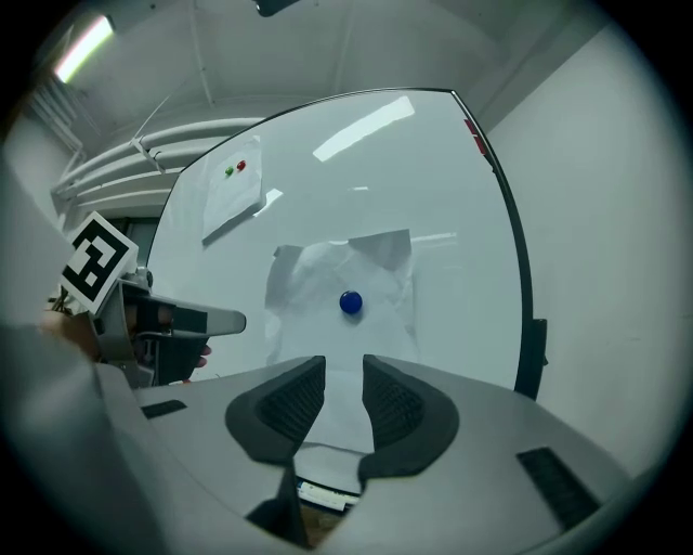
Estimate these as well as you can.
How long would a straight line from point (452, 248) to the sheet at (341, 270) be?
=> ~15.3 cm
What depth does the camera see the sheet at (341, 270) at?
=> ~22.3 cm
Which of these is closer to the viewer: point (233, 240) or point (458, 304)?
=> point (458, 304)
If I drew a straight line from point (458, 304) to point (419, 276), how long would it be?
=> ~6.1 cm
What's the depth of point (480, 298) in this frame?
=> ~17.5 cm
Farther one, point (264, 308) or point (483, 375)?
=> point (264, 308)
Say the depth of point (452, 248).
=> ~19.6 cm
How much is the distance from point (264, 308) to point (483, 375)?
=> ~32.7 cm
